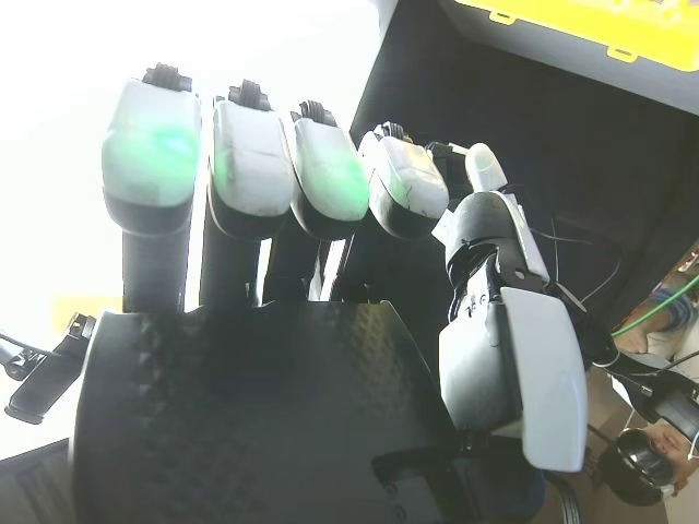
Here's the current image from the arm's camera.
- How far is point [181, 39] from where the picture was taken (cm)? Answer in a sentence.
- I'd say 35.2 centimeters.
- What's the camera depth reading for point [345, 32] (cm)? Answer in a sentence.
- That's 50.2 centimeters.
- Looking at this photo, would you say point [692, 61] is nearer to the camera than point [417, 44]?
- yes
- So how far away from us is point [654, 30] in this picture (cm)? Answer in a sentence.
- The depth is 29.0 centimeters.
